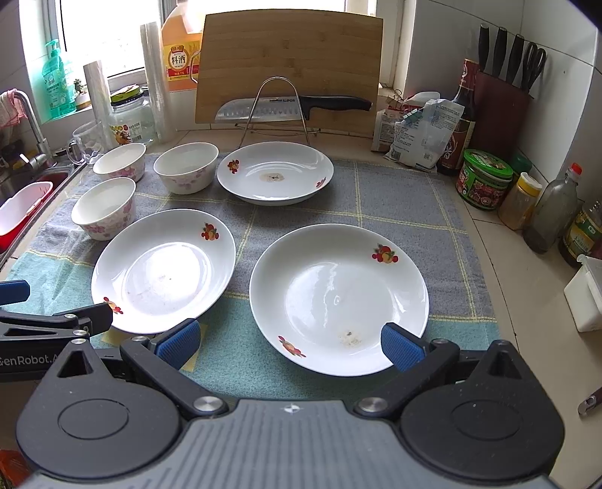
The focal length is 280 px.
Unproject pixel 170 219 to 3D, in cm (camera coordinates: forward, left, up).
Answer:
(33.8, 15.7, 4.5)

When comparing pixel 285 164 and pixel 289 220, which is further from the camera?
pixel 285 164

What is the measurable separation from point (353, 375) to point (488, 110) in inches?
20.23

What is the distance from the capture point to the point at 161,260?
31.6cm

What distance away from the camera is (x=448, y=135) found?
0.416 m

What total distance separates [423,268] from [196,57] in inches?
23.57

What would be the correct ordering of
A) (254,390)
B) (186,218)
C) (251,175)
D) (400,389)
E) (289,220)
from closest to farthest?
1. (400,389)
2. (254,390)
3. (186,218)
4. (289,220)
5. (251,175)

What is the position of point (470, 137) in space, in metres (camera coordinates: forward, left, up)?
(0.422, -0.344, 0.224)

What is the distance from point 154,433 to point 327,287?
26.3 cm

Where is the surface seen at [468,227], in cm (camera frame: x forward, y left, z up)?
(38.1, -28.1, 4.2)

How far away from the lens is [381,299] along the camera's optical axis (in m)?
0.285

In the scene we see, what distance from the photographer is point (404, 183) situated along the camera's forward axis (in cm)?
44.8

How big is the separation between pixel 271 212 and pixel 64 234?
34.6 cm

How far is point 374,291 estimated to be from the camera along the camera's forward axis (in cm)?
29.3

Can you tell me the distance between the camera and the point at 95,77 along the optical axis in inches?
16.69

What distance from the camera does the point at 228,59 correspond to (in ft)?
1.416

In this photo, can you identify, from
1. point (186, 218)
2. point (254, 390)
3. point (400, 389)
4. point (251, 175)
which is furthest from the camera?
point (251, 175)

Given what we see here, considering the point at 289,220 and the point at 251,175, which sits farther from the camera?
the point at 251,175

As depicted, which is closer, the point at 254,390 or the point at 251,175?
the point at 254,390

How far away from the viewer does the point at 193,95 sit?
1.760 feet

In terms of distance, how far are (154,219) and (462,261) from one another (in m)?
0.415

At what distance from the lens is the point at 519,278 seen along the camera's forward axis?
12.32 inches

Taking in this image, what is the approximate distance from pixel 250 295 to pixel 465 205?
0.406 m
